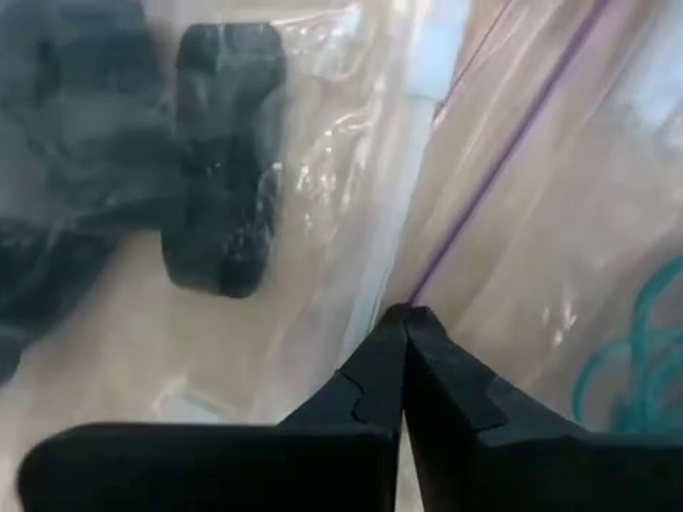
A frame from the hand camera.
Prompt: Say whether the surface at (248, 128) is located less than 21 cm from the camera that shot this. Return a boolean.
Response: True

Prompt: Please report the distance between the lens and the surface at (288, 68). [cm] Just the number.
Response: 12.3

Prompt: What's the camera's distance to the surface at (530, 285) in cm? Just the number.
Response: 12.2

